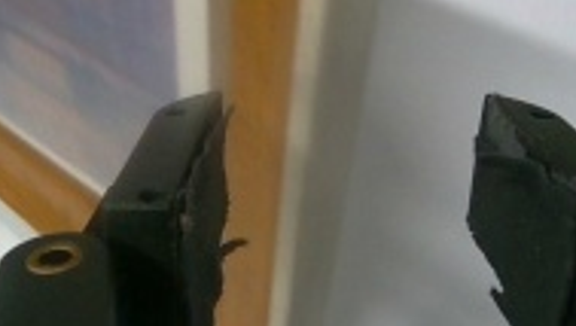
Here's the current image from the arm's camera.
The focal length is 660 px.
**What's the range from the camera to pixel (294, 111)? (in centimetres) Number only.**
12.9

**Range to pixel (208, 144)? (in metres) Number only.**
0.094

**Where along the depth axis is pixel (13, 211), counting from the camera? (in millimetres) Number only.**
259

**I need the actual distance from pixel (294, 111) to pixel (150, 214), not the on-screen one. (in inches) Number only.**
2.3

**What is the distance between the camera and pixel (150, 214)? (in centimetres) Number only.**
7.5

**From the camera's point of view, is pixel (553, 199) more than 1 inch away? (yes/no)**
Yes.

